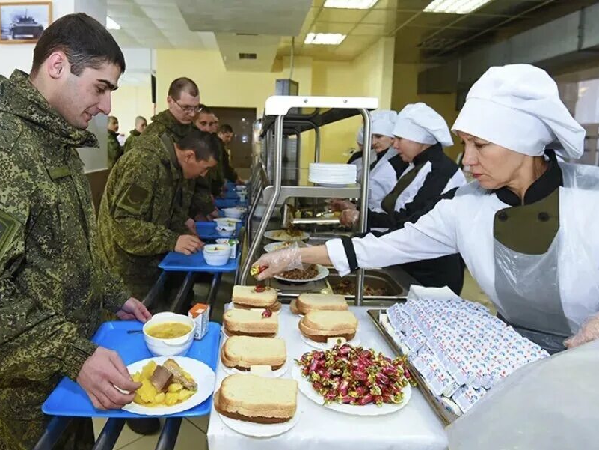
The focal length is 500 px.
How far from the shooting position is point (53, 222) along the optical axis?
45.6 inches

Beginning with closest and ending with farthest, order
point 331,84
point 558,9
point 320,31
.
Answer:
1. point 558,9
2. point 320,31
3. point 331,84

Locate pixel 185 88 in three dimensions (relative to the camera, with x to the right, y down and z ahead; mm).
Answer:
(-691, -827, 3018)

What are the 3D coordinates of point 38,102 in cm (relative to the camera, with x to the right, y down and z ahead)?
(-61, -29, 116)

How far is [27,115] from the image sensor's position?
3.78ft

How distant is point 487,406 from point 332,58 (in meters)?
10.4

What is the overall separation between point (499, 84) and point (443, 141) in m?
1.82

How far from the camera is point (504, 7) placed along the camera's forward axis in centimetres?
621

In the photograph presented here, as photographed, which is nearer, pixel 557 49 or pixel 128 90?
pixel 557 49

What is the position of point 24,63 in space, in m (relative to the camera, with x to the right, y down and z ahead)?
(-1.91, -1.12, 3.43)

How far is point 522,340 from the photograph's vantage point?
1.02 m

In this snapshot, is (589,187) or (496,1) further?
(496,1)

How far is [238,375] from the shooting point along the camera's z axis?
3.34 feet

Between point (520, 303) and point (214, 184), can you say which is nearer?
point (520, 303)

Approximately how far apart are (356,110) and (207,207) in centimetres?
212

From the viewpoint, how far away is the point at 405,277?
246 centimetres

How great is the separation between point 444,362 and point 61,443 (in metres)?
1.09

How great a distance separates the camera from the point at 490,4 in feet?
20.0

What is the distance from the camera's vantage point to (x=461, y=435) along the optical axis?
27.0 inches

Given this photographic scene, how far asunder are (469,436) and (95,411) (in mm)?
674

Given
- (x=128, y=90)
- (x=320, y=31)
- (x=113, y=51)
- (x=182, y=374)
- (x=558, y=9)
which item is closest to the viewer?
(x=182, y=374)

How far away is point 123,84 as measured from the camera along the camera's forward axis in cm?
1567

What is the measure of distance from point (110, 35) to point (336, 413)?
1052 millimetres
